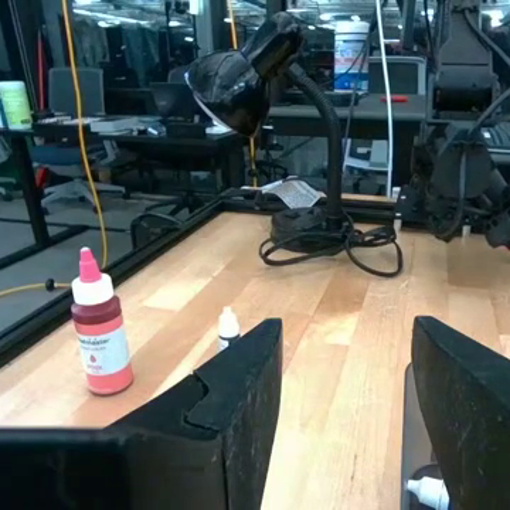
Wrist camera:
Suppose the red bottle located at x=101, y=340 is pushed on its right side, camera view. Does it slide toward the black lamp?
no
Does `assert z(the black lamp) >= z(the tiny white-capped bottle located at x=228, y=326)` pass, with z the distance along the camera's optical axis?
yes
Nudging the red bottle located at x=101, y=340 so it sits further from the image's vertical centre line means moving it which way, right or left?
left
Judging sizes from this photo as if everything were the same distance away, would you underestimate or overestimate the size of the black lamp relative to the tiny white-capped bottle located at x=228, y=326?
underestimate
